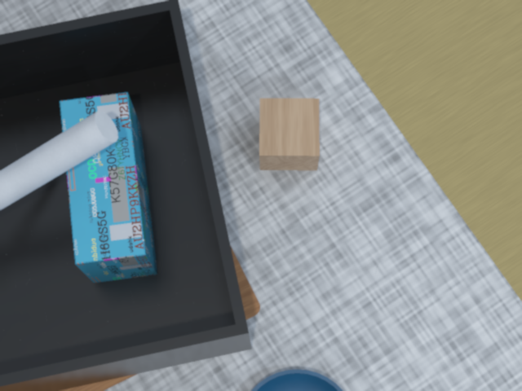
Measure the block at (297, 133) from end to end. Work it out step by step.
Actual span ~ 4.8 cm
Opposite edges: (259, 133), (319, 133)
Span in the image = 319 - 259 = 60 px
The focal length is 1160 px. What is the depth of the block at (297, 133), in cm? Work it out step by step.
Depth = focal length * actual span / span in the image = 1160 * 4.8 / 60 = 92.8 cm
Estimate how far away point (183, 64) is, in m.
0.871
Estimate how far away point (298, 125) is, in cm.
93.4
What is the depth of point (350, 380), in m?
0.936
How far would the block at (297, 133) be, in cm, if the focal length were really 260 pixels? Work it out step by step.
Depth = focal length * actual span / span in the image = 260 * 4.8 / 60 = 20.8 cm
